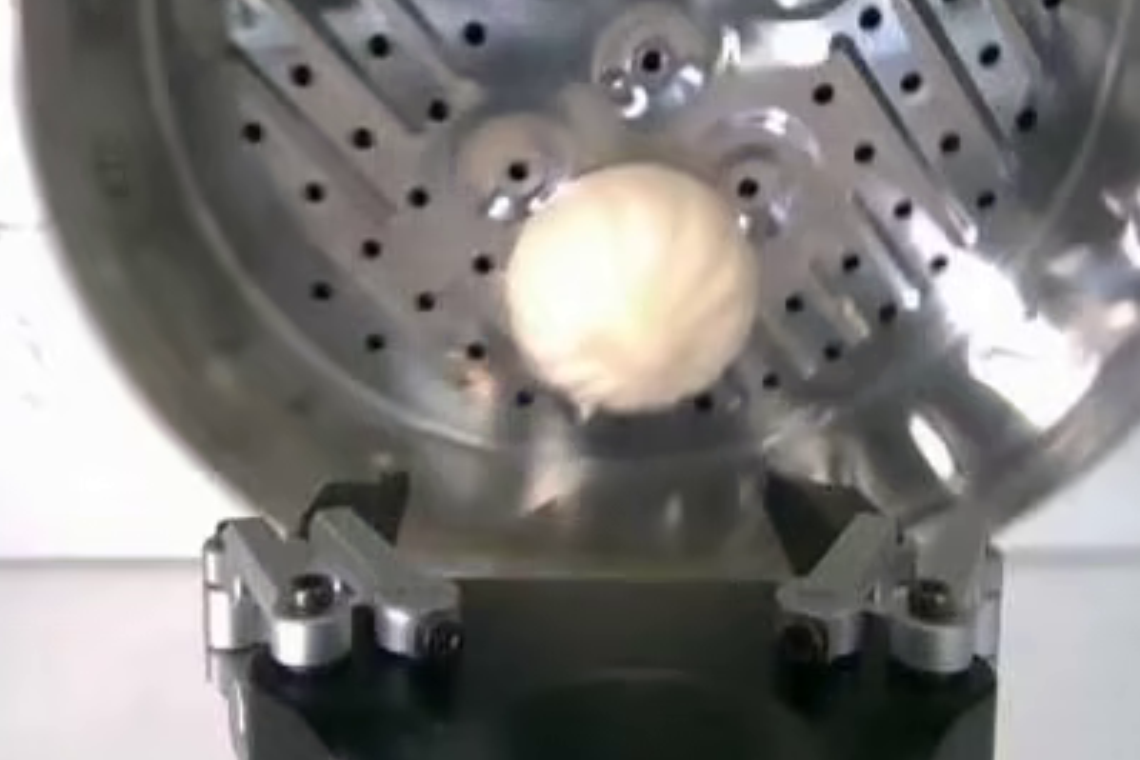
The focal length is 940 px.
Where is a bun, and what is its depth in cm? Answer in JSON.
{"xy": [627, 290], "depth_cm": 26.1}
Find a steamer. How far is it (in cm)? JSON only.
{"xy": [1107, 287], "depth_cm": 26.3}
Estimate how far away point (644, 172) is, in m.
0.27
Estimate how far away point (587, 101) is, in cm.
27.5
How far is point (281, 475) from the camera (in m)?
0.26
